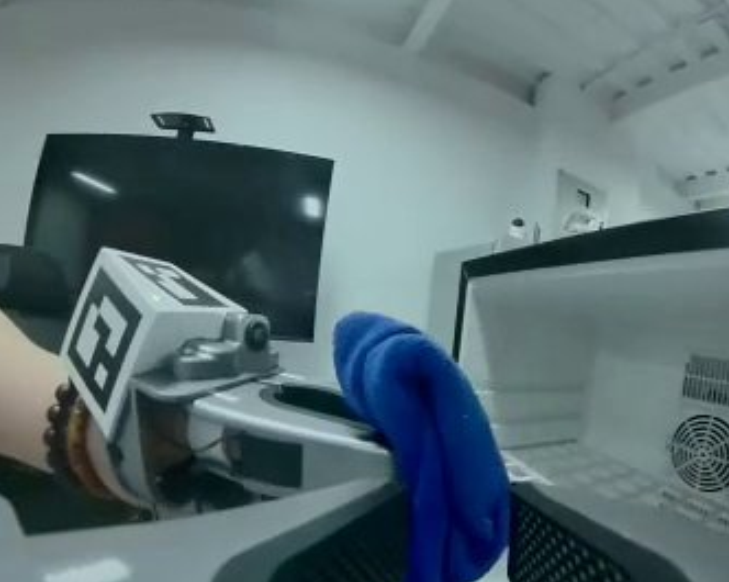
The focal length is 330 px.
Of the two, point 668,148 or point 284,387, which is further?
point 668,148

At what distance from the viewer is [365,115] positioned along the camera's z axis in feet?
5.909

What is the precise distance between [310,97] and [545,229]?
5.037 feet

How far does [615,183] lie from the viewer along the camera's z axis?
74.78 inches

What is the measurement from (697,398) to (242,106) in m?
2.081

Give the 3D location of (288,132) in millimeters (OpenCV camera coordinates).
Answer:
(-420, -822, 1726)

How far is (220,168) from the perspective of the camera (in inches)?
50.62

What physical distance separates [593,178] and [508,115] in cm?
73.5

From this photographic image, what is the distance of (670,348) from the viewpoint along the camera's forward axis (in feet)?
0.856

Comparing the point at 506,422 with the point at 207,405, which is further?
the point at 506,422

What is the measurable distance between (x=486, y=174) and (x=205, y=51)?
177.9cm

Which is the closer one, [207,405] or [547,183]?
[207,405]

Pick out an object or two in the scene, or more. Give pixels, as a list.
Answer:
- cloth (435, 466)

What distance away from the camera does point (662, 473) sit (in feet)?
0.773

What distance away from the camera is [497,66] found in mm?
1988

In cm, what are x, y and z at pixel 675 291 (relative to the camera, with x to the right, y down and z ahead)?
(19.9, -0.4, 15.5)

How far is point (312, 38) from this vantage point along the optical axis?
1769 millimetres

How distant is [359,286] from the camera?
1.738 metres
